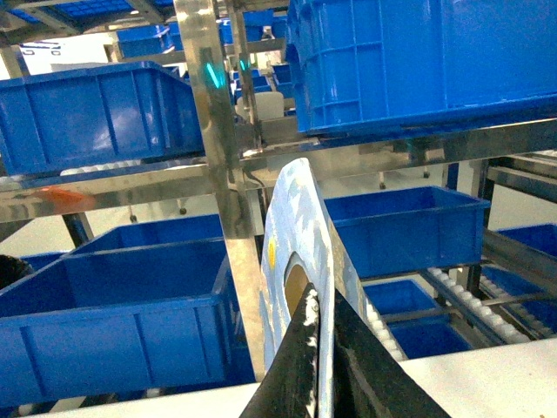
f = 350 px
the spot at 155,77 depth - 676 millimeters
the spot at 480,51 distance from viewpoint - 382 millimeters
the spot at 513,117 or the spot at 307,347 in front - the spot at 307,347
